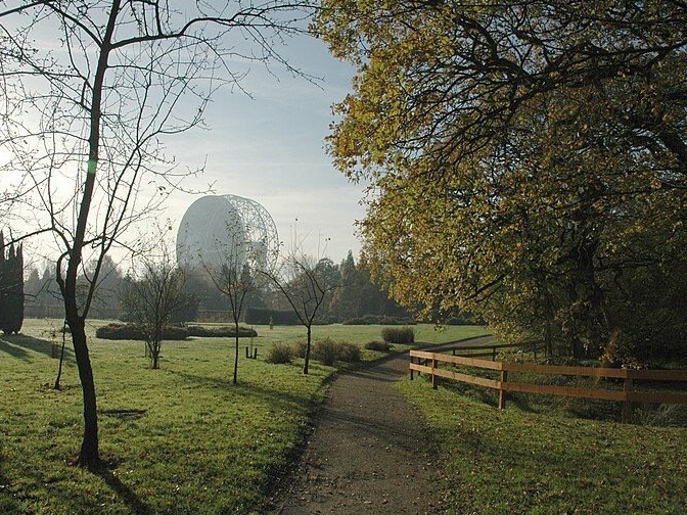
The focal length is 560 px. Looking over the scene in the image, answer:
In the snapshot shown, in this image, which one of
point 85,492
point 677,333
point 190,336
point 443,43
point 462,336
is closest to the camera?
point 85,492

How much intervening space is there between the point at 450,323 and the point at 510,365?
6087 centimetres

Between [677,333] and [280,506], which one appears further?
[677,333]

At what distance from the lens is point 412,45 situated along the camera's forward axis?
8.05m

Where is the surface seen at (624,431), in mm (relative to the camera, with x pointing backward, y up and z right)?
(-10307, -3174, 5111)

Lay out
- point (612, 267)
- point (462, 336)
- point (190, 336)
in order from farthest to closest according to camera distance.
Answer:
point (462, 336) > point (190, 336) > point (612, 267)

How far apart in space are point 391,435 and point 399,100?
5616 mm

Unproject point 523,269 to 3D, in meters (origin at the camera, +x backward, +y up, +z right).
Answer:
(-12.36, -0.26, 3.96)

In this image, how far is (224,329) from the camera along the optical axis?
148ft

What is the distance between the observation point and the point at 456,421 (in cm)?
1099

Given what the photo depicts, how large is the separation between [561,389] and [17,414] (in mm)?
10826

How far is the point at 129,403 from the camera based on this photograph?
12075mm

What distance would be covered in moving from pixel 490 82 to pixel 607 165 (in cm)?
233

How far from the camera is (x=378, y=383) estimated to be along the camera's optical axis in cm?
1798

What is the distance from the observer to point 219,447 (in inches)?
318

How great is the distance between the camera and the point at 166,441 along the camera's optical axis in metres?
8.34

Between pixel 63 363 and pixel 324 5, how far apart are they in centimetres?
1768

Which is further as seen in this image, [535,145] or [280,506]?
[535,145]

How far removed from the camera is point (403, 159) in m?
9.00

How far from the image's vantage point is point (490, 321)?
20719 mm

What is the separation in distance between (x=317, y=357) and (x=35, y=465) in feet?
57.5

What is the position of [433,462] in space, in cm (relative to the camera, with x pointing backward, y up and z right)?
(-802, -291, 129)

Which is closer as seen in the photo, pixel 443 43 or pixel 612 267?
pixel 443 43
